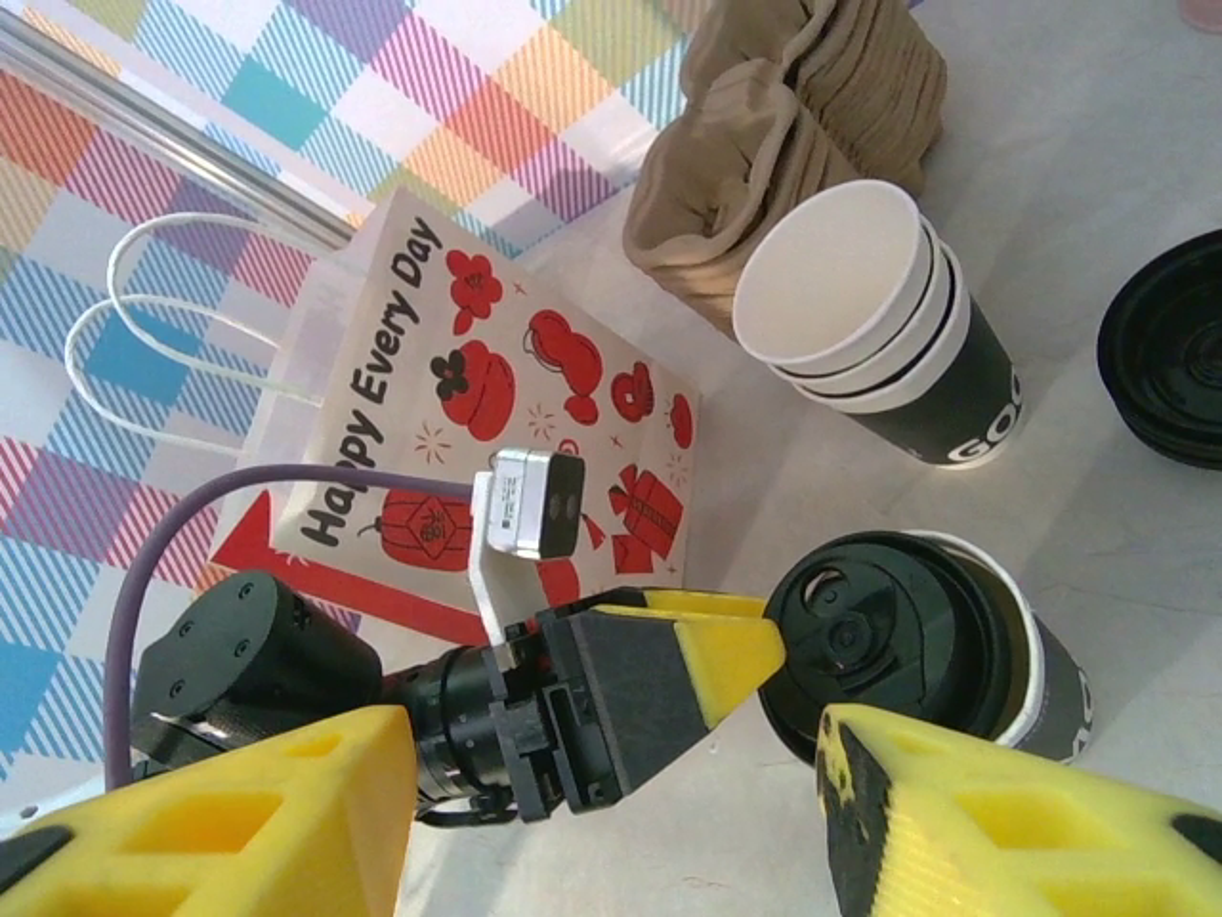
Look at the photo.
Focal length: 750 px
From the camera, which is not to the left of the other, the cup or the black lid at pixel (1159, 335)? the black lid
If one person said the cup is left of the black lid and another said the black lid is left of the cup, which claim would be right, the second claim or the first claim? the first claim
